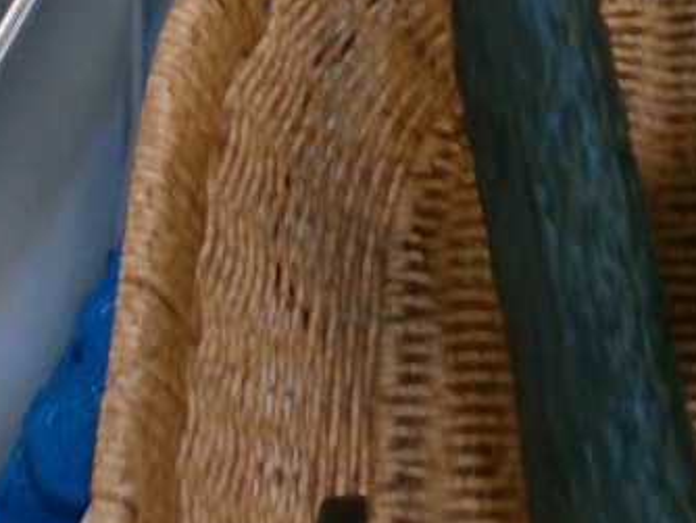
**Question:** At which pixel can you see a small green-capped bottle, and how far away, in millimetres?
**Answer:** The camera can't see the small green-capped bottle from here.

